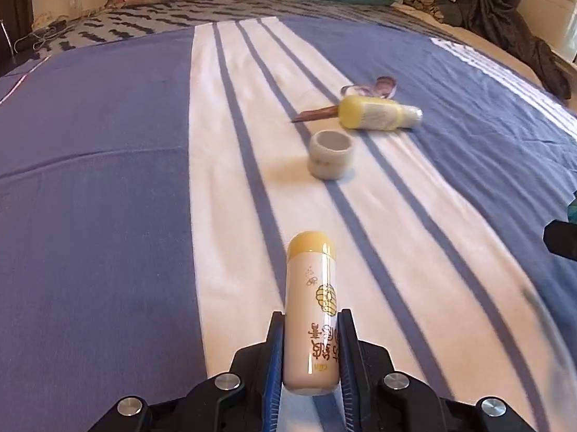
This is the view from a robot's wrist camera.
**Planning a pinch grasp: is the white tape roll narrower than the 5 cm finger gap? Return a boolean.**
true

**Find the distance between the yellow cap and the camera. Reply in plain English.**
Close to 13 cm.

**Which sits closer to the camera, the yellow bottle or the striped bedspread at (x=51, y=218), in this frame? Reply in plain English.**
The striped bedspread is nearer.

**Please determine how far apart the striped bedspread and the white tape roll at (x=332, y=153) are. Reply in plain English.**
Straight line: 21 cm.

